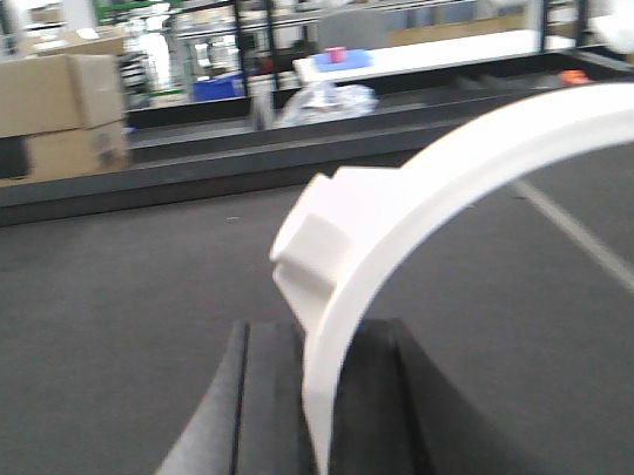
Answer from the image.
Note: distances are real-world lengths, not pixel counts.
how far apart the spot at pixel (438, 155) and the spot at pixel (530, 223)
32 inches
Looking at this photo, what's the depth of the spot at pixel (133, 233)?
39 inches
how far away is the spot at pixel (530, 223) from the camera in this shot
34 inches
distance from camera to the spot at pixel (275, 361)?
4 inches
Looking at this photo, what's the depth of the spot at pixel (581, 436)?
20 inches
